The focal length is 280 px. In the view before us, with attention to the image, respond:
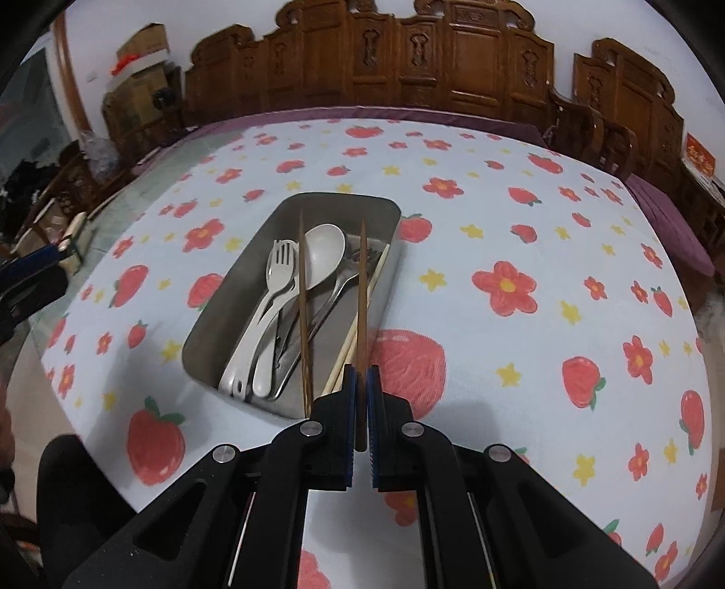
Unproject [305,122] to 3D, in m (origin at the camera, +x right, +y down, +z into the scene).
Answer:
(-0.144, -0.477, 0.602)

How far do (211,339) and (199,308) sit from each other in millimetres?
86

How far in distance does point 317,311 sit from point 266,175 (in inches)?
12.41

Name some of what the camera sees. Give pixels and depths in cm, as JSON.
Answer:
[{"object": "dark chopstick", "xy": [302, 308], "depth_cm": 22.6}, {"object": "metal tray", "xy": [218, 326], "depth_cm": 20.2}, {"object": "white spoon", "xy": [324, 258], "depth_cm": 24.4}, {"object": "white fork", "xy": [279, 267], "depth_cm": 25.0}]

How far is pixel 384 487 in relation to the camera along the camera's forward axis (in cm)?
6.7

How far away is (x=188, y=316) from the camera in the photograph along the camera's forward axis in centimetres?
25.4

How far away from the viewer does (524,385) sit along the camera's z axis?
187mm

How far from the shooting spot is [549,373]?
18.9 centimetres

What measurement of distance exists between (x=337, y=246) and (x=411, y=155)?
290mm

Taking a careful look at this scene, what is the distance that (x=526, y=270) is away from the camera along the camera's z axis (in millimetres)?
255

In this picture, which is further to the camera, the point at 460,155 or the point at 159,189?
the point at 159,189

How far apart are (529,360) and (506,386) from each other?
0.034 metres

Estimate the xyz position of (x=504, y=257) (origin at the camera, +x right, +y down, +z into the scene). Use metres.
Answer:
(0.153, -0.051, 0.267)

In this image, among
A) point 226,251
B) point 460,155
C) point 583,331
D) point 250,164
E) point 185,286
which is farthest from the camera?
point 250,164

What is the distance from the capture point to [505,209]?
318mm

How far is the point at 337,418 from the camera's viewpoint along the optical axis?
3.35 inches

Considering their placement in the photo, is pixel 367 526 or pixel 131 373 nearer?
pixel 367 526

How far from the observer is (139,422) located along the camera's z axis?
185 millimetres
